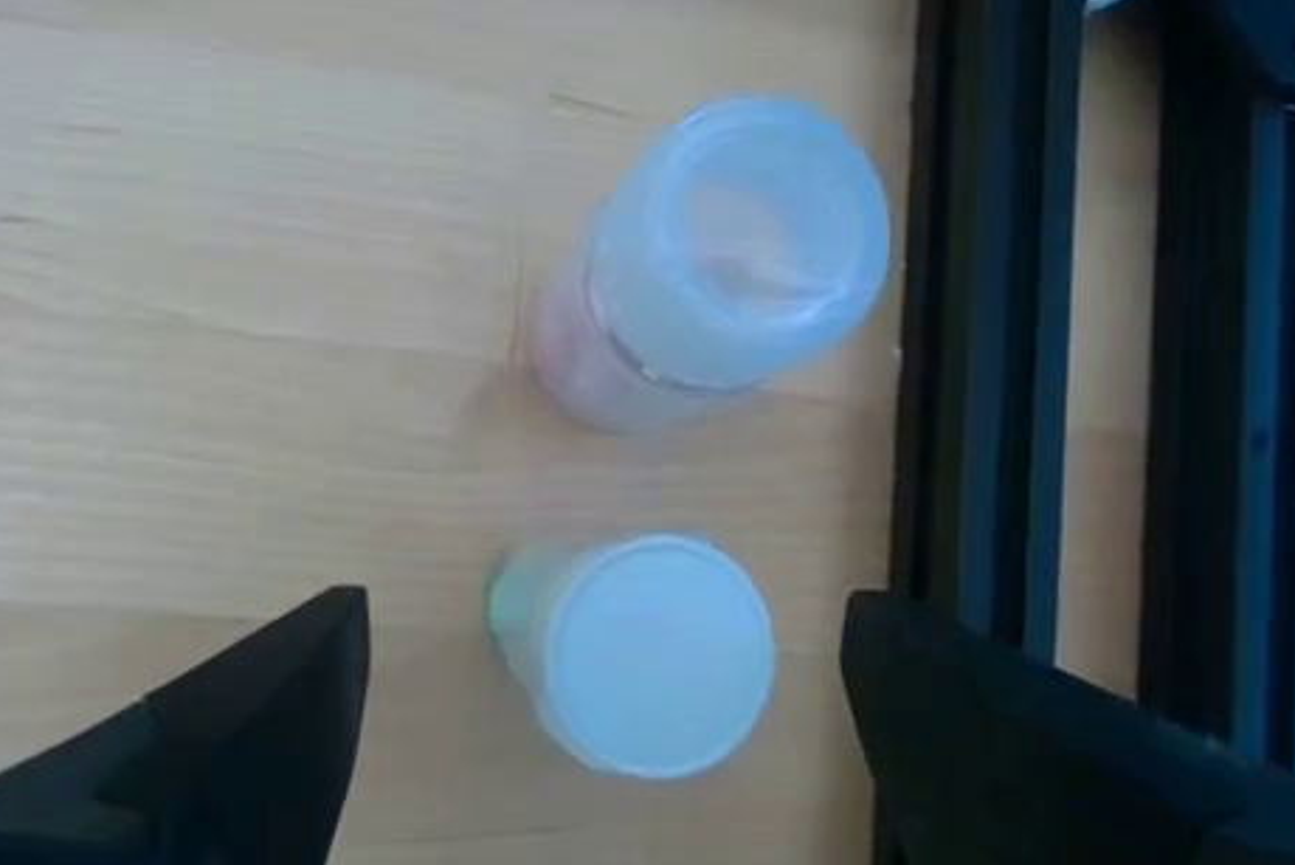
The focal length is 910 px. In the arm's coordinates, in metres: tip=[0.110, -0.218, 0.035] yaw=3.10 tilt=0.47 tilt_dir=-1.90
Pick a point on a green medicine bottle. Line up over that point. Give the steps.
Green medicine bottle: pixel (629, 652)
Going straight down, the gripper lands at: (614, 644)
Error right in the image: about -0.002 m
Error up in the image: about 0.000 m
Image right, in the arm's axes = (cos(yaw), sin(yaw)) = (cos(3.10), sin(3.10)) = (-0.999, 0.042)
Image up, in the arm's axes = (-sin(yaw), cos(yaw)) = (-0.042, -0.999)
Move = error right * image right + error up * image up = -0.002 * (-0.999, 0.042) + 0.000 * (-0.042, -0.999) = (0.002, 0.000) m
New position = tip + move = (0.110, -0.218) + (0.002, 0.000) = (0.112, -0.218) m
Distance to move = sqrt(0.002^2 + 0.000^2) = 0.002 m
Lined up to begin with (within 0.02 m)? 0.002 < 0.02, so yes
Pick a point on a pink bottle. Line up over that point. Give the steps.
Pink bottle: pixel (710, 257)
Going straight down, the gripper lands at: (614, 644)
Error right in the image: about 0.007 m
Error up in the image: about 0.043 m
Image right, in the arm's axes = (cos(yaw), sin(yaw)) = (cos(3.10), sin(3.10)) = (-0.999, 0.042)
Image up, in the arm's axes = (-sin(yaw), cos(yaw)) = (-0.042, -0.999)
Move = error right * image right + error up * image up = 0.007 * (-0.999, 0.042) + 0.043 * (-0.042, -0.999) = (-0.009, -0.043) m
New position = tip + move = (0.110, -0.218) + (-0.009, -0.043) = (0.101, -0.261) m
Distance to move = sqrt((-0.009)^2 + (-0.043)^2) = 0.044 m
Lined up to begin with (within 0.02 m)? 0.044 >= 0.02, so no
